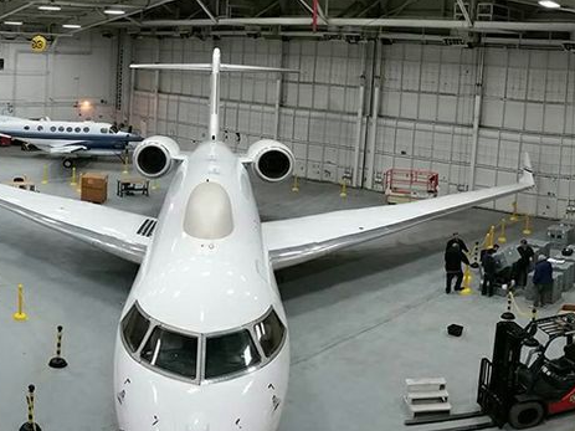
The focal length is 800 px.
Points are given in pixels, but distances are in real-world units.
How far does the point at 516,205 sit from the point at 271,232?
14310 millimetres

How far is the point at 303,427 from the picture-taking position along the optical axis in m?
11.9

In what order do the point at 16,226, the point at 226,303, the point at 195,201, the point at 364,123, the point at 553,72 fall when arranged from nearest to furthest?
the point at 226,303, the point at 195,201, the point at 16,226, the point at 553,72, the point at 364,123

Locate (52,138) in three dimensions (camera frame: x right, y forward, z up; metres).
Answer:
(-10.47, 35.63, 3.43)

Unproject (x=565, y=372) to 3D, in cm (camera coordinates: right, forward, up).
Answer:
(454, 1296, -255)

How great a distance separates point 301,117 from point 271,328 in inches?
1098

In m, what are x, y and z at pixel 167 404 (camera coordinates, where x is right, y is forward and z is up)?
(-1.27, 8.38, -1.99)

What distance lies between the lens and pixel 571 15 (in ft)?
91.7

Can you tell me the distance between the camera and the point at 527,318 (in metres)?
17.5

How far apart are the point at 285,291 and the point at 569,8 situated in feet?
30.3

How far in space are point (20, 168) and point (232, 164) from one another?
825 inches

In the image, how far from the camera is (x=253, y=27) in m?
38.3

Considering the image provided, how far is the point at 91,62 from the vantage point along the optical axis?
46536 millimetres

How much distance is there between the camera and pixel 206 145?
18.4 meters

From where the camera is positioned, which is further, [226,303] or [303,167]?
[303,167]

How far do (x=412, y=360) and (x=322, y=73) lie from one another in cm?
2310

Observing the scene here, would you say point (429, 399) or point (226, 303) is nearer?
point (226, 303)

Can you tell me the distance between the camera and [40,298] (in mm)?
17196

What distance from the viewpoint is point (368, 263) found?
70.6 ft

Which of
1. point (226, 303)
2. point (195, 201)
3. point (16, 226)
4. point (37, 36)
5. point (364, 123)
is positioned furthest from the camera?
point (37, 36)

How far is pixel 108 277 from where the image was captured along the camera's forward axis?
18904 mm

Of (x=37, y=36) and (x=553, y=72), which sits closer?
(x=553, y=72)

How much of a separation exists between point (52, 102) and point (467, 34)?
25.1m
